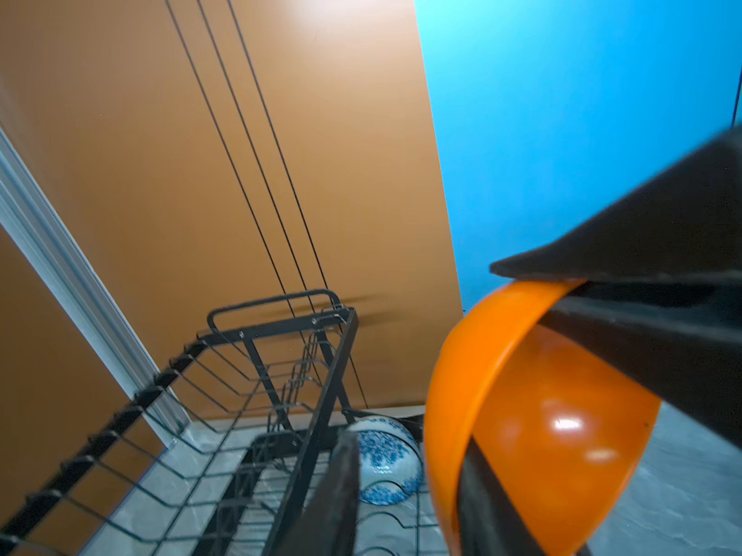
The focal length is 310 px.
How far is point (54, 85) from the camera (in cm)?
40.4
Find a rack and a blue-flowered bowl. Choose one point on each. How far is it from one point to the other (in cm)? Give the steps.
Rack: pixel (273, 332), depth ≈ 37.7 cm
Blue-flowered bowl: pixel (384, 458), depth ≈ 39.7 cm
Gap across the image ≈ 20.3 cm
Depth gap = 39.7 − 37.7 = 2.0 cm
Distance = √(gap across the image² + depth gap²) = √(20.3² + 2.0²) = 20.4 cm
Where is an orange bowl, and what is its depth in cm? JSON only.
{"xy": [553, 433], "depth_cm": 14.0}
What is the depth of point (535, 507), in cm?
13.0
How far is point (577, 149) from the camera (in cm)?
37.1
